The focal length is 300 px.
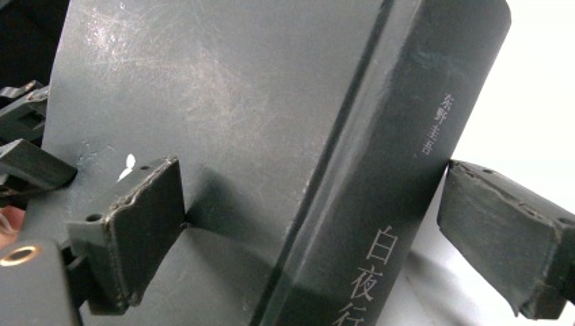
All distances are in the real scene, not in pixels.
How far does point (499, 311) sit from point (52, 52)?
46.53 inches

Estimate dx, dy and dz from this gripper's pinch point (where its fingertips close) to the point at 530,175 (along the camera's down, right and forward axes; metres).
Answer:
(-0.001, 0.093, 0.010)

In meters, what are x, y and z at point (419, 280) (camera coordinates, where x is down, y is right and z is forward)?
(0.050, 0.056, 0.124)

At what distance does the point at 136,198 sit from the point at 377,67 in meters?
0.065

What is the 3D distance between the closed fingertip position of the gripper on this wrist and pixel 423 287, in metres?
0.066

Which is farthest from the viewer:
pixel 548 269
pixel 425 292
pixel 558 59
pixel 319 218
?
pixel 558 59

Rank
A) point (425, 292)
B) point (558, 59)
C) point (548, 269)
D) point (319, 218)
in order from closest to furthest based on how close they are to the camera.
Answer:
1. point (548, 269)
2. point (319, 218)
3. point (425, 292)
4. point (558, 59)

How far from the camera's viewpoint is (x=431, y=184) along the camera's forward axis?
0.083 m

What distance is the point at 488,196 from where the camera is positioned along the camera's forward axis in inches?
2.69

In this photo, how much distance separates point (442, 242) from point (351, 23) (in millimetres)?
101

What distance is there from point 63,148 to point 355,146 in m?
0.134

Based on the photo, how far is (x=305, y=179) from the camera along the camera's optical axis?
79 mm

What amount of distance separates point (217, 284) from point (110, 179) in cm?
6.2

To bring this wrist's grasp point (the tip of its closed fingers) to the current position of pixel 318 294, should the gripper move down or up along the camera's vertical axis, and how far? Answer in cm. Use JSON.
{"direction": "down", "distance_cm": 2.9}

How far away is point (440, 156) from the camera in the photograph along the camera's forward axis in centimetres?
8.1

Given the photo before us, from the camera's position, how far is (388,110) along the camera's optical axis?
0.074 metres

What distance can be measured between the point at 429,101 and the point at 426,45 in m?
0.014

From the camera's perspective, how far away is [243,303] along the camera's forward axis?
0.275 feet

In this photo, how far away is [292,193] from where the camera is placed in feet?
0.263

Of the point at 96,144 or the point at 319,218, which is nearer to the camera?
the point at 319,218

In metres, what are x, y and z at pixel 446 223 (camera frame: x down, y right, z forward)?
(0.018, 0.046, 0.085)

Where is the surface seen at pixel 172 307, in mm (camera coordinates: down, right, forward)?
(48, -38, 97)

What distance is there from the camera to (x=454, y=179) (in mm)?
81

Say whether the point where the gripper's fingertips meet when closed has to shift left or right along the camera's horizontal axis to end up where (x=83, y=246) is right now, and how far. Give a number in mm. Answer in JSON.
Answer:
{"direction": "left", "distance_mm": 48}

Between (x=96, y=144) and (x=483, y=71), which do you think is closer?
(x=483, y=71)

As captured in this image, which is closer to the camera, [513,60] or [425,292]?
[425,292]

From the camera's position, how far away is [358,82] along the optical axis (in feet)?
0.249
